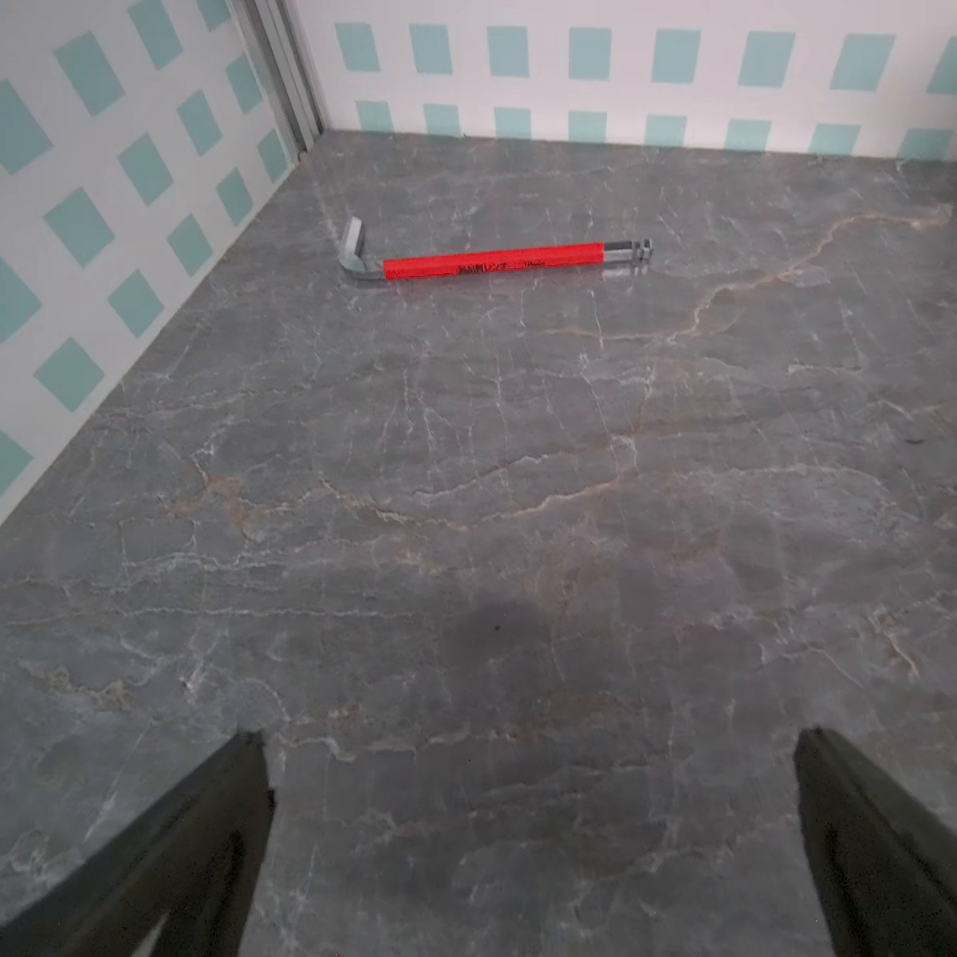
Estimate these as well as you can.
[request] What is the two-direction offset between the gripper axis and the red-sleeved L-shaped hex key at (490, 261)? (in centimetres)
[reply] 1.9 centimeters to the left, then 4.7 centimeters up.
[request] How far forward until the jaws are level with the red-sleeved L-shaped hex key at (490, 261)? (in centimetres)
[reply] About 25.9 centimeters.
